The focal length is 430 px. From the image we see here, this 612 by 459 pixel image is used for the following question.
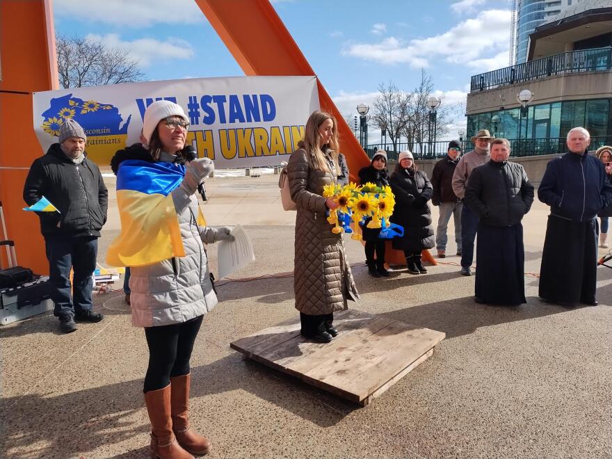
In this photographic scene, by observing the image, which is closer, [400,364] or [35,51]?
[400,364]

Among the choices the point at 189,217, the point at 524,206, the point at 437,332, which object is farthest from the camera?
the point at 524,206

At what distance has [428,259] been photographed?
704 centimetres

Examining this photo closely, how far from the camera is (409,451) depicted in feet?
8.23

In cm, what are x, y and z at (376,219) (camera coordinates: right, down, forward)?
(54, -8, 331)

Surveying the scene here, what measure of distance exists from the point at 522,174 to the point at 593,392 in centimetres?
284

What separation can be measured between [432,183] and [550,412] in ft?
17.6

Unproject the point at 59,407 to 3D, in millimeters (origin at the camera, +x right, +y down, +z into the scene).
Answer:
(-1716, 1242, 3012)

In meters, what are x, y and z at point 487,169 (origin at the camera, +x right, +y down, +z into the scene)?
(2.15, -0.71, 5.11)

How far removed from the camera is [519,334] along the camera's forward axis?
425cm

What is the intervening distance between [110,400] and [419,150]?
81.1 feet

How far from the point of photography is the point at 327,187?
330 cm

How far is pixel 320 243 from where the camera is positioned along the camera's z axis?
3582mm

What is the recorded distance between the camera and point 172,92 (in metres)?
5.11

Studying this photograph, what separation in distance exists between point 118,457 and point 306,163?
2.39 metres

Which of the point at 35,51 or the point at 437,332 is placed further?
the point at 35,51

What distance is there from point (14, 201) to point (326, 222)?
4.35 meters

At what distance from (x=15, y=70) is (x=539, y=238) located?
31.6ft

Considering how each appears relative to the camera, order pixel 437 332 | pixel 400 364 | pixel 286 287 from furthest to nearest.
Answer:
pixel 286 287
pixel 437 332
pixel 400 364

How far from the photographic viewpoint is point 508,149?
500 centimetres

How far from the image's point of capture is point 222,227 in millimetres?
2635

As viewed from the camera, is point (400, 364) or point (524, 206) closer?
point (400, 364)

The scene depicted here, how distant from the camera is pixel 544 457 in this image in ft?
8.04
